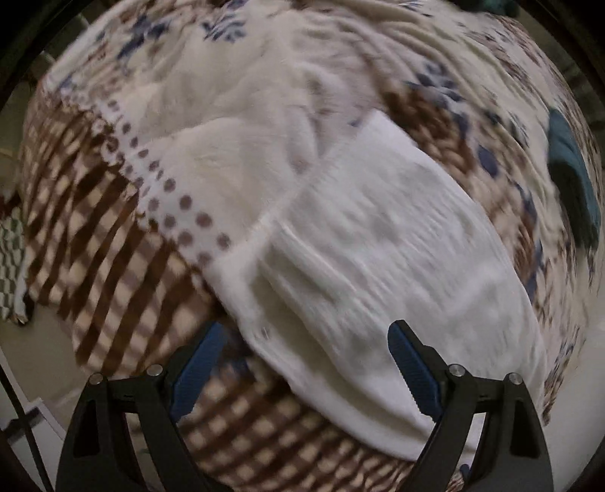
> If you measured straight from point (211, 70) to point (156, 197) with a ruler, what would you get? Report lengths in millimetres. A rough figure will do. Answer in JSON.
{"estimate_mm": 120}
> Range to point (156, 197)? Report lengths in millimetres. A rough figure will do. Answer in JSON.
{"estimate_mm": 138}
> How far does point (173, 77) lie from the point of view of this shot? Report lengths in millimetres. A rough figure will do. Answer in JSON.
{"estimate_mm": 133}
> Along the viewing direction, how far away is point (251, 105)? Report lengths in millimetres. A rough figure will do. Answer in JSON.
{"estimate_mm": 150}
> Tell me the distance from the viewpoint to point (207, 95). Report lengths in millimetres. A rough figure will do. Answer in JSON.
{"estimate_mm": 142}
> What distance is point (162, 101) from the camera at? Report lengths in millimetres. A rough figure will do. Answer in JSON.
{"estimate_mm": 136}
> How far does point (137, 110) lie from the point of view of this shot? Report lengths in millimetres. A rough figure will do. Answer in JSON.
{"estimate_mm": 131}
